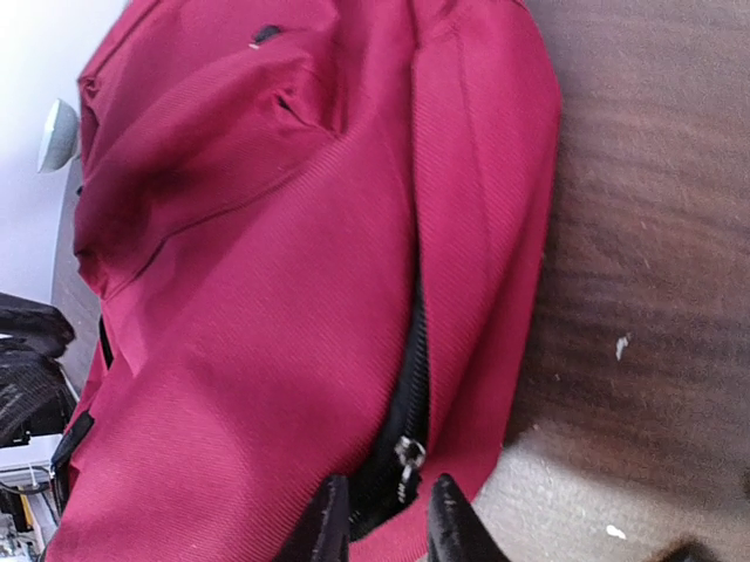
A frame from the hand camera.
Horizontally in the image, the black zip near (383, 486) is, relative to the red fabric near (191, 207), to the right.
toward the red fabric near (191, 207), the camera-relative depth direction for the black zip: farther
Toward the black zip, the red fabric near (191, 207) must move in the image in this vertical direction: down.
